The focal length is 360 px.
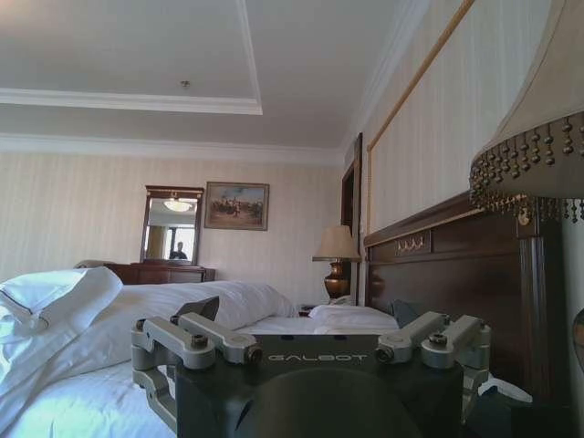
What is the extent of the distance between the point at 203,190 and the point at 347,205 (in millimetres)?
1782

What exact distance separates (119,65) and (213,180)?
176.6 cm

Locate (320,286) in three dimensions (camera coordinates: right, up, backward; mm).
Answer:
(398, -789, -4354)

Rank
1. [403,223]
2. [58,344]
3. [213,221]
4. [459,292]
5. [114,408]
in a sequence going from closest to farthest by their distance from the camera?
[114,408] < [58,344] < [459,292] < [403,223] < [213,221]

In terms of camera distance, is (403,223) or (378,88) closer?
(403,223)

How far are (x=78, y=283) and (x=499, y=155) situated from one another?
1.125 meters

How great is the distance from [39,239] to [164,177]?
5.670 ft

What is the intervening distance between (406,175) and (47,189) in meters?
4.494

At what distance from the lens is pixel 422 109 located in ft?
5.992

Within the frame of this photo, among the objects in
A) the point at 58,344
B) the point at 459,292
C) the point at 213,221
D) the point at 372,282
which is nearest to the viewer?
the point at 58,344

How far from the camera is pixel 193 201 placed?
4.466 meters

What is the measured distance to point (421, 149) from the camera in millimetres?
1809

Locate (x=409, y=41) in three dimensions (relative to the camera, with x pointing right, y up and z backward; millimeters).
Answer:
(722, 1071, -2115)

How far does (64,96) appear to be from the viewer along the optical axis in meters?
3.637

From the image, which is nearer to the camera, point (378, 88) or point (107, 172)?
point (378, 88)

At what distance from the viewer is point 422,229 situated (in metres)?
1.573

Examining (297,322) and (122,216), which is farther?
(122,216)

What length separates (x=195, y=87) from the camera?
3411 mm

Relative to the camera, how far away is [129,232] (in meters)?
4.450

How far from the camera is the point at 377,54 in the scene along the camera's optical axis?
258.5 centimetres

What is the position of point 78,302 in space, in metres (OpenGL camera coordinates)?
(-0.630, -0.244, -1.065)

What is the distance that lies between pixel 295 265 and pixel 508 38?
11.608 ft

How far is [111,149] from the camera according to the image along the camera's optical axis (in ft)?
15.085
